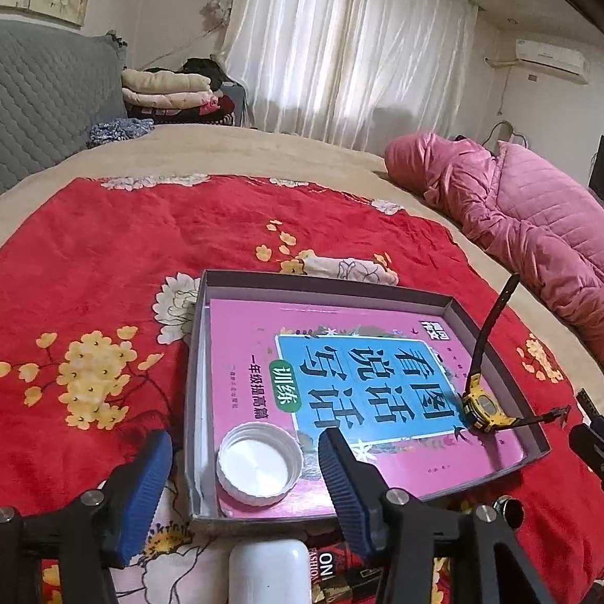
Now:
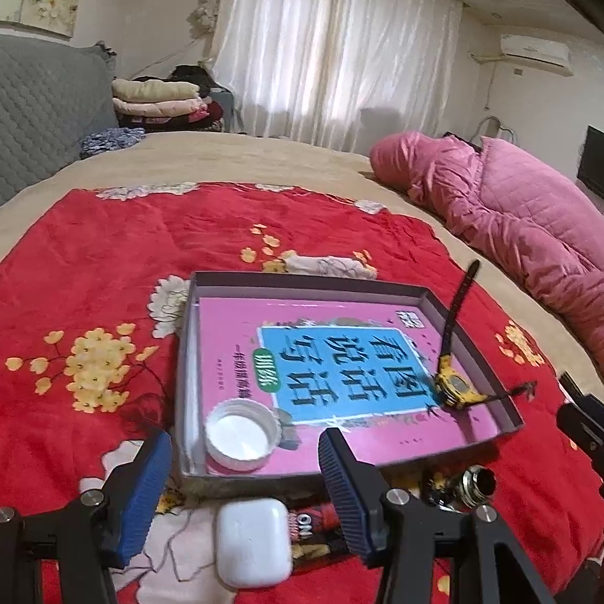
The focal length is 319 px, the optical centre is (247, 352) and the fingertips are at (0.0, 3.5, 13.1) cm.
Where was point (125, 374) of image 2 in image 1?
[125, 386]
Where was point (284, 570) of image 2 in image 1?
out of view
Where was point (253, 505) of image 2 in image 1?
[270, 547]
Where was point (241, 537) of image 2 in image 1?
[256, 583]
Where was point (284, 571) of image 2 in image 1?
out of view
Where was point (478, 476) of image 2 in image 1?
[506, 508]
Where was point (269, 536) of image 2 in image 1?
[287, 581]
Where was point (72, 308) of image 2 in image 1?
[67, 307]
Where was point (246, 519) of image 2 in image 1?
[262, 563]
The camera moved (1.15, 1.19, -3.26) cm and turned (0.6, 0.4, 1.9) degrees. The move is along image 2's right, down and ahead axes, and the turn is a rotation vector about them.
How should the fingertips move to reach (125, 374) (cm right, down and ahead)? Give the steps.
Match in image 1: (125, 386)
Lens distortion: small
Without the rotation = (125, 386) rotated by (-0.6, -0.4, -1.9) degrees = (124, 394)
Parallax in y = 394 - 374 = 20 px
Pixels from centre = 394 - 352 = 42 px
Depth = (focal length * move down - pixels from centre * move ahead) / parallax = (319 * 1.19 - 42 * (-3.26)) / 20 = (379.61 - (-136.92)) / 20 = 516.53 / 20 = 25.8 cm
Right of the camera ≈ -10.4 cm
Down from the camera ≈ 1.9 cm
Offset = (right, down, depth) - fingertips = (-10.4, 1.9, 25.8) - (0.0, 3.5, 13.1) = (-10.4, -1.6, 12.7) cm
Would the fingertips close on that exact spot? no
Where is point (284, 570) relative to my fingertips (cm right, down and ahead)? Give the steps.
Match in image 1: out of view, so can't triangulate
Depth by eye ≈ 15.2 cm
Right of the camera ≈ 2.2 cm
Down from the camera ≈ 12.6 cm
Offset = (right, down, depth) - fingertips = (2.2, 12.6, 15.2) - (0.0, 3.5, 13.1) = (2.2, 9.1, 2.1) cm
Would the fingertips close on that exact spot? no
